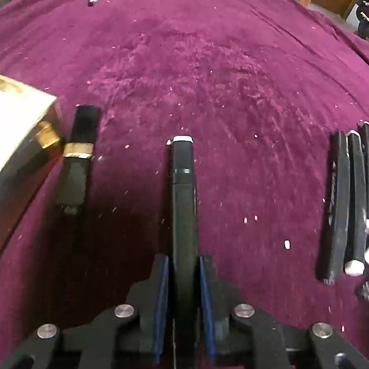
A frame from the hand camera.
1. I want to know how far the bench at 207,63 is from the black tube at 77,162. Answer in inches.
6.6 inches
2. I want to know how far the spot at pixel 261,168 is from the black marker at 184,232. Answer in inches.
3.4 inches
3. I want to know how far the spot at pixel 296,36 is from the spot at pixel 219,125. Answer in inches.
11.4 inches
4. I want to know how far the spot at pixel 338,29 is from the spot at pixel 199,63. Answer in inches.
18.1 inches
5. I want to know how far the spot at pixel 366,312 is from the spot at pixel 79,278. Answer in inches.
7.9 inches
6. Does the black tube at 77,162 lie beyond 3 inches of the camera? Answer yes or no.
yes
7. What distance is the bench at 207,63 from the camera at? Answer in inches.
9.1 inches
